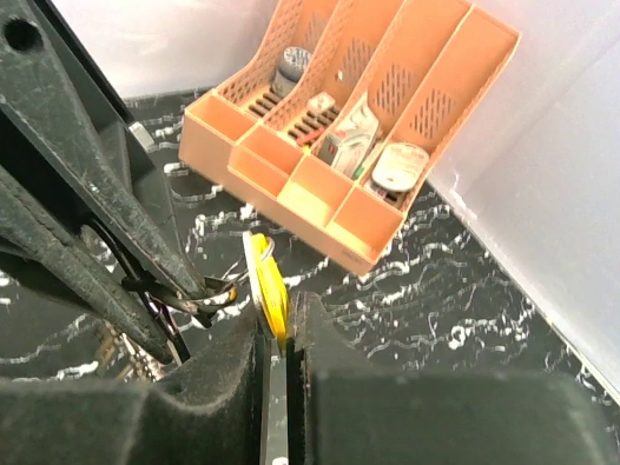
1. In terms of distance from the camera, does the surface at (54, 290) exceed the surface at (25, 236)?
yep
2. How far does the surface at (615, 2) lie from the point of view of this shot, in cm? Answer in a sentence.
The camera is separated from the surface at (615, 2) by 59.2 cm.
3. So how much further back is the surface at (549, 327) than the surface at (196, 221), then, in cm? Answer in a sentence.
Along the optical axis, the surface at (549, 327) is offset behind the surface at (196, 221) by 10.3 cm.
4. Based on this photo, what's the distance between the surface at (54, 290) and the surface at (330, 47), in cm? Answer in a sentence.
The distance separating the surface at (54, 290) and the surface at (330, 47) is roughly 71.0 cm.
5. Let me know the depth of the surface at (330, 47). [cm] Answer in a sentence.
The surface at (330, 47) lies at roughly 76.7 cm from the camera.
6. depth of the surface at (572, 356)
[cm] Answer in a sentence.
From the viewpoint of this photo, the surface at (572, 356) is 71.0 cm away.
